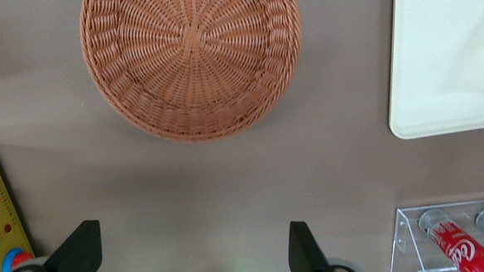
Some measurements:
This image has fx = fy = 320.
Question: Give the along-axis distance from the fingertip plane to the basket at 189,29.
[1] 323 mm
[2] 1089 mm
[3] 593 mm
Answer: [1]

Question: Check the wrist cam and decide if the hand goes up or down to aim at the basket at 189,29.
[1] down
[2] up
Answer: [2]

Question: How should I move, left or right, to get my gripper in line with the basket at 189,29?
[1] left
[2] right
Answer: [1]

